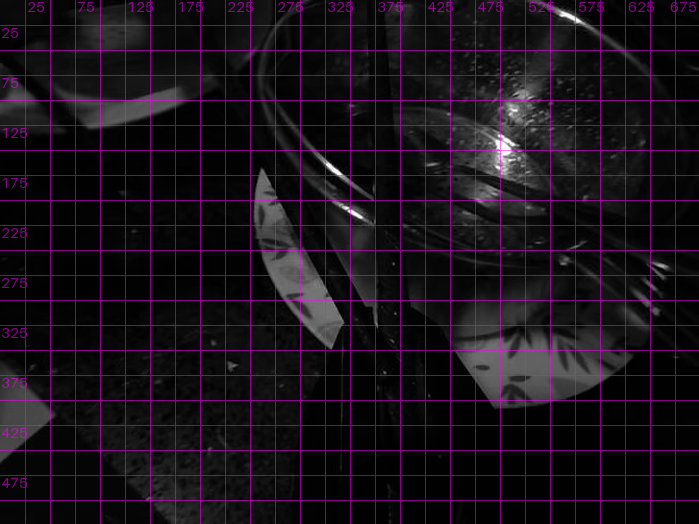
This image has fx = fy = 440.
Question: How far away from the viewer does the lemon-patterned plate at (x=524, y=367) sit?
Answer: It's about 16.5 cm away.

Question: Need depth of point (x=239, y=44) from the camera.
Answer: I'd estimate 23.9 cm.

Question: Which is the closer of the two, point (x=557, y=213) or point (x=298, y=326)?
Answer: Point (x=557, y=213).

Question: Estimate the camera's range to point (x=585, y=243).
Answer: Close to 12.0 cm.

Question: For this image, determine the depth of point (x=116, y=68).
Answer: Roughly 22.7 cm.

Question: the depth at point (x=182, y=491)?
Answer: I'd estimate 13.7 cm.

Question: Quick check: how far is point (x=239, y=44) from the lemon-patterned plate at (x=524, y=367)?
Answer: The distance is about 21.2 cm.

